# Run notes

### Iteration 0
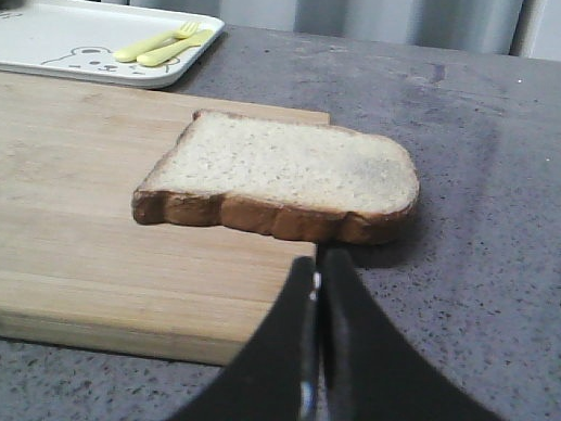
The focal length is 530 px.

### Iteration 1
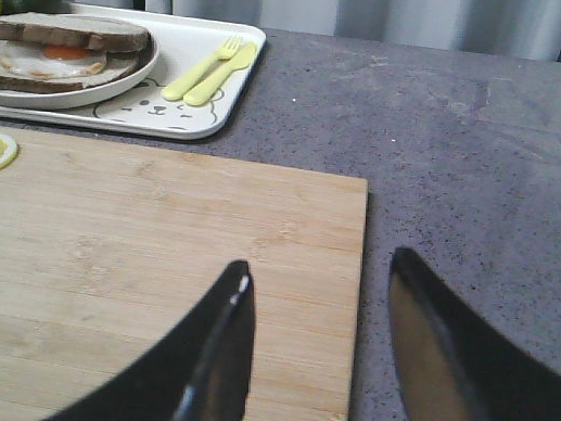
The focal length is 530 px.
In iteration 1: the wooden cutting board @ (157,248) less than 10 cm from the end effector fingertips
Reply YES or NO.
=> NO
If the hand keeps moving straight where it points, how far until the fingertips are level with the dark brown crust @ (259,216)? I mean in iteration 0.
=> 12.9 cm
